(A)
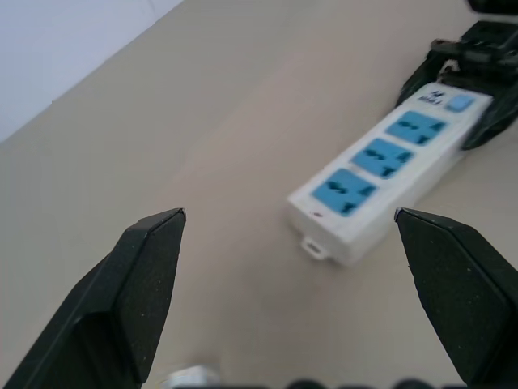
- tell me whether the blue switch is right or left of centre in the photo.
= right
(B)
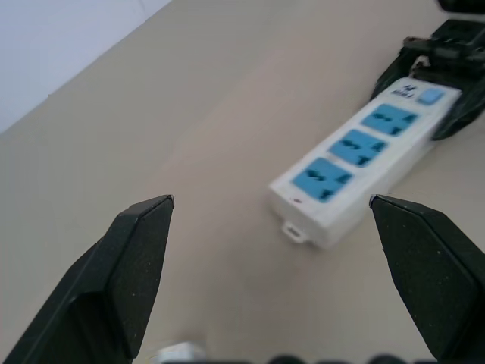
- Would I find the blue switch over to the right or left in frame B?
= right
